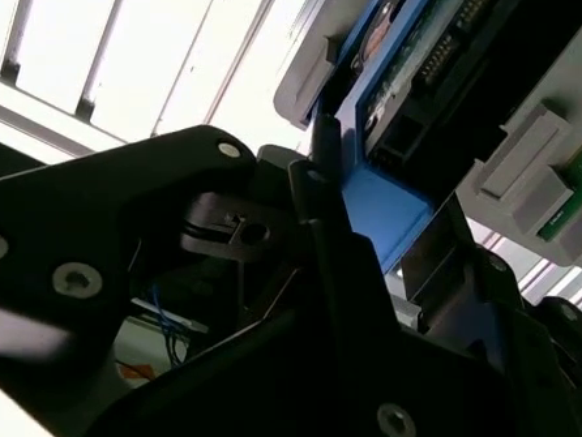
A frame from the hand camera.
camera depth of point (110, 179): 9.0 cm
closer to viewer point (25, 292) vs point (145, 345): Point (25, 292)
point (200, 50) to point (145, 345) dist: 124.5 cm
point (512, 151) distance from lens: 25.9 cm
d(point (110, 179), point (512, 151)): 22.5 cm
